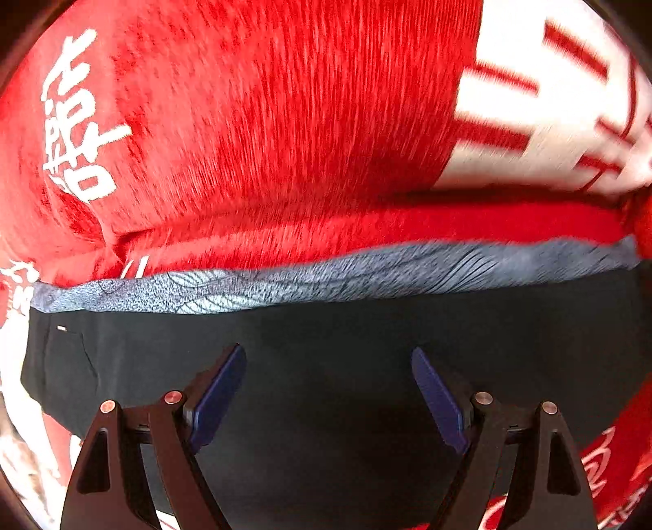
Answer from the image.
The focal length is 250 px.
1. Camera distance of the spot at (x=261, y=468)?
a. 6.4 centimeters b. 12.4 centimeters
b
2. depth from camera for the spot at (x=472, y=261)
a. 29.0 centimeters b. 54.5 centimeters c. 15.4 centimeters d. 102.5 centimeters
c
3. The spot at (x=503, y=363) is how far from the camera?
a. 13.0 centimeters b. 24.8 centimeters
a
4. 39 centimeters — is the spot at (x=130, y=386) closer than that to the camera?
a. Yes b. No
a
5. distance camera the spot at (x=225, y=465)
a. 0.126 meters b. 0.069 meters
a
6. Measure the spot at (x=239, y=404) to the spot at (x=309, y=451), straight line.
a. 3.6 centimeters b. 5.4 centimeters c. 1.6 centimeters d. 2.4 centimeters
b
